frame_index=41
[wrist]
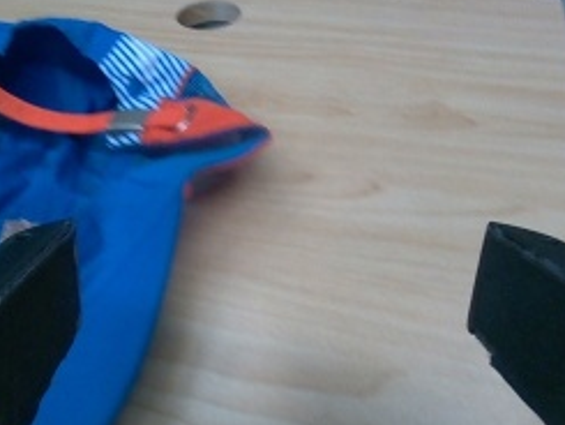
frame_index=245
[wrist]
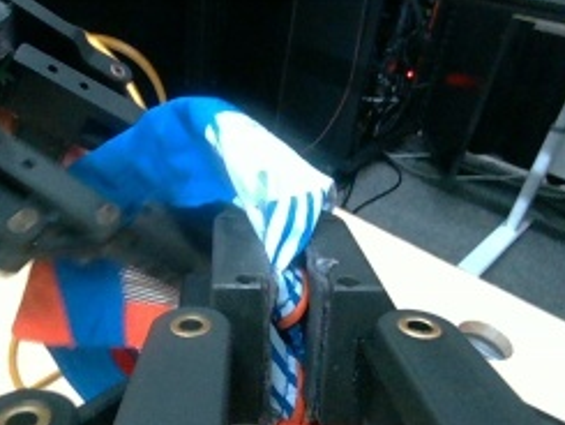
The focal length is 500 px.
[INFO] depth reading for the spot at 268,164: 11 cm
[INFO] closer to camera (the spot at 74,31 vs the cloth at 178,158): the cloth at 178,158
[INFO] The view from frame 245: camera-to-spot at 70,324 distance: 14 cm
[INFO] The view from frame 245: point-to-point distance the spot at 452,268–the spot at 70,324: 50 cm
